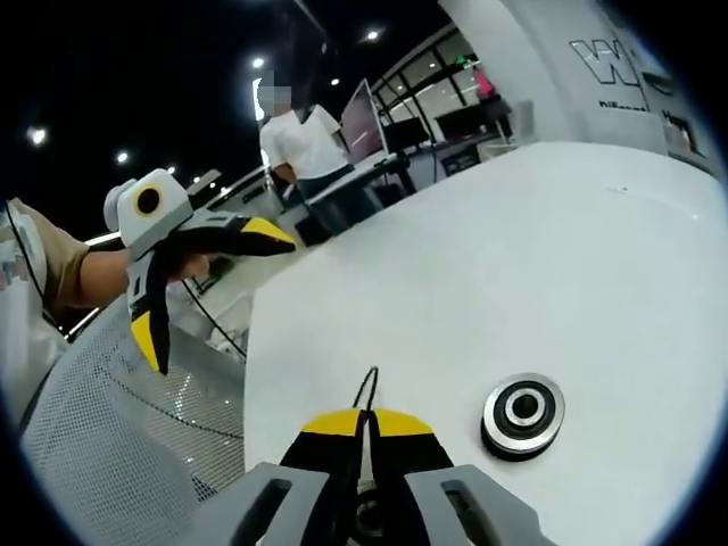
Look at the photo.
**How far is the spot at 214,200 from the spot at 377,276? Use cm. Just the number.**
468.9

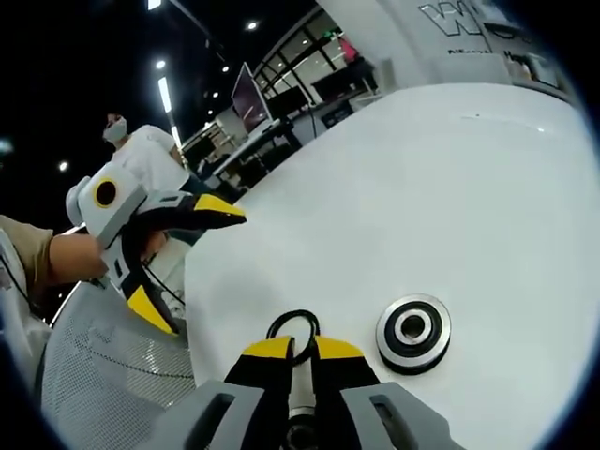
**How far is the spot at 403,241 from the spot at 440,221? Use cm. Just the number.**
3.8

